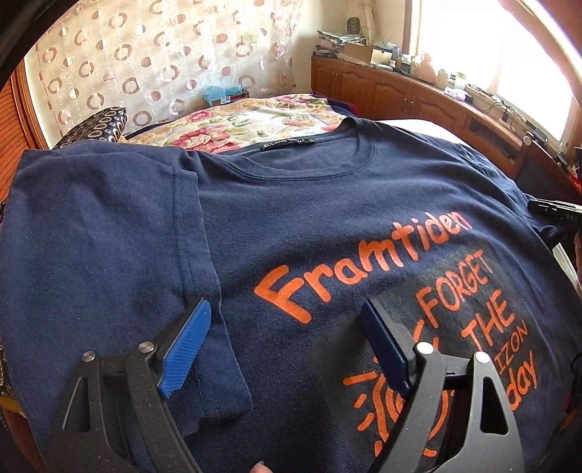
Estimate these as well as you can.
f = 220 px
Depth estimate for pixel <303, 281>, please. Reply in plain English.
Roughly 12.4 centimeters.
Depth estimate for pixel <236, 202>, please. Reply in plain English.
Roughly 16.3 centimeters.
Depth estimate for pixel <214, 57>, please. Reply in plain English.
Roughly 121.3 centimeters.
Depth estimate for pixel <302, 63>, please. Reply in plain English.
Roughly 151.8 centimeters.
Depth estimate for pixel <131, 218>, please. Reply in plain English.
Roughly 11.8 centimeters.
